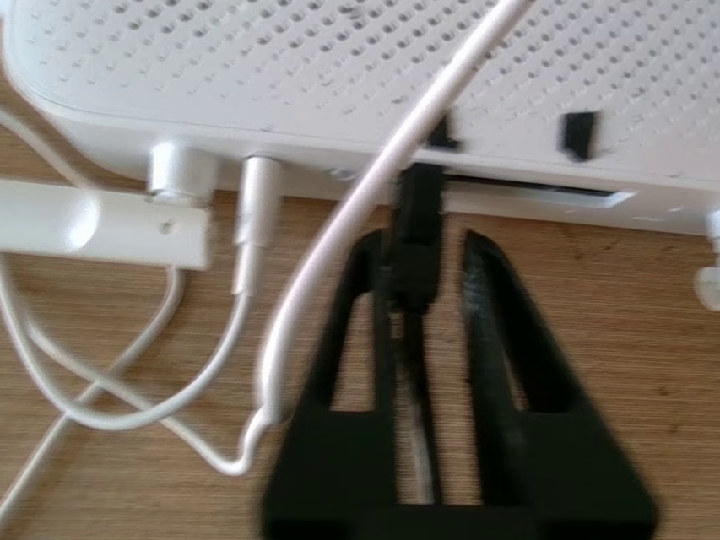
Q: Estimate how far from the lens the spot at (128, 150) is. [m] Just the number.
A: 0.129
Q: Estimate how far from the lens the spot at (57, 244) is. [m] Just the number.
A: 0.117
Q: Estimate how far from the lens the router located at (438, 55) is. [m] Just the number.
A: 0.120
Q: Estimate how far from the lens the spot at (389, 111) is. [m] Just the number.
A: 0.118
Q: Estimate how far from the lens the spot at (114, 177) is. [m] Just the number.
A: 0.150
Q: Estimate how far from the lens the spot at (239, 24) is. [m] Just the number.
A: 0.117
